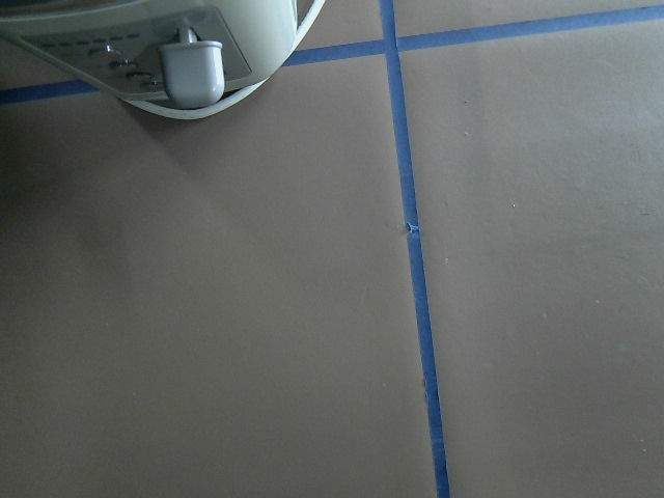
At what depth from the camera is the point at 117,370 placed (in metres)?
0.366

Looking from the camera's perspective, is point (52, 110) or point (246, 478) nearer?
point (52, 110)

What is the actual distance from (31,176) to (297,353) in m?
0.235

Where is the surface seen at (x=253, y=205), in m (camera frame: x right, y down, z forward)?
(-0.058, -0.034, 0.357)

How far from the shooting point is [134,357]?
14.39 inches

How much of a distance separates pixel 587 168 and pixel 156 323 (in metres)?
0.343

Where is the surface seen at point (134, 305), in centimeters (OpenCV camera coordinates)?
(-14.9, 4.0, 36.2)

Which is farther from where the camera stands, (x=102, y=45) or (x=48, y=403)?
(x=48, y=403)

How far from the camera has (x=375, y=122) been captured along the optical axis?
1.159ft

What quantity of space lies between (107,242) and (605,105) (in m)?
0.381

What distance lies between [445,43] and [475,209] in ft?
0.401

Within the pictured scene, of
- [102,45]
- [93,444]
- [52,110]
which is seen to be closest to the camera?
[102,45]

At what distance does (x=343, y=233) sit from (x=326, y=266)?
1.08 inches

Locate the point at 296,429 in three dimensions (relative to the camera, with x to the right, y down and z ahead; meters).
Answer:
(-0.028, 0.137, 0.372)

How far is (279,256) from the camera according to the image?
36.1 cm

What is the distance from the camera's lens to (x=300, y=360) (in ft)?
1.207

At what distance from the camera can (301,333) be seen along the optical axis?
1.201ft

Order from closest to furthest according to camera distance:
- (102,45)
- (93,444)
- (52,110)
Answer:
1. (102,45)
2. (52,110)
3. (93,444)

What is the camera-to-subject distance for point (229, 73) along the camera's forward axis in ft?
0.942

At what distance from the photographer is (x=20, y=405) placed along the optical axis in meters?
0.367

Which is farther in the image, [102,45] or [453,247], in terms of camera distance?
[453,247]

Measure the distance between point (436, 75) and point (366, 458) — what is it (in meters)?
0.294

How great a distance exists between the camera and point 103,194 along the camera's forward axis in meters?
0.354
